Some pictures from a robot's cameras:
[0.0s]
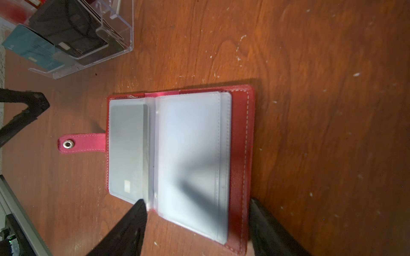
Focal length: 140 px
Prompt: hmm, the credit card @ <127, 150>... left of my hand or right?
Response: Left

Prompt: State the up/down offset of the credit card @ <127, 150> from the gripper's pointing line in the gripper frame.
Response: 7 millimeters up

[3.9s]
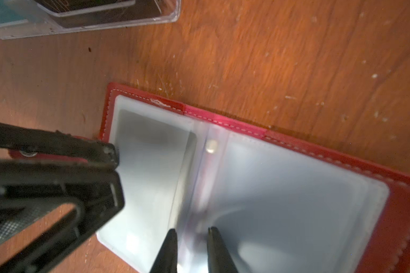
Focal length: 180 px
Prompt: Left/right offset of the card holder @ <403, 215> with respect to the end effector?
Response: 77 millimeters right

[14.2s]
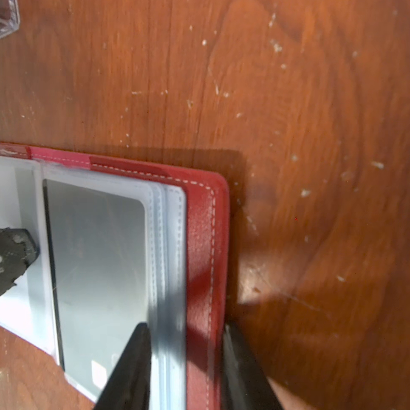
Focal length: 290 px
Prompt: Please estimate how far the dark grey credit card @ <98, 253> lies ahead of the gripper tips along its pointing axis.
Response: 22 millimeters

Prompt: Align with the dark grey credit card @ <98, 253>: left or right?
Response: Left

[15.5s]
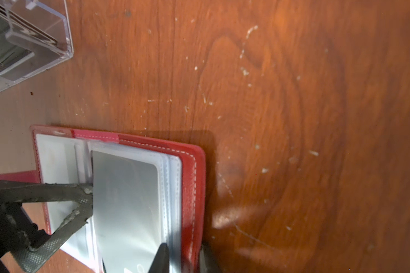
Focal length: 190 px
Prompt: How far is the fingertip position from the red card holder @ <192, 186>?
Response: 35 millimeters

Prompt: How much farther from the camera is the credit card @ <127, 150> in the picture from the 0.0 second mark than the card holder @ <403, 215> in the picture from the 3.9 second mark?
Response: 70 millimeters

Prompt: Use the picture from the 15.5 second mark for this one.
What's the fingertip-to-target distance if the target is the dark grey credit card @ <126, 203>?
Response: 39 millimeters

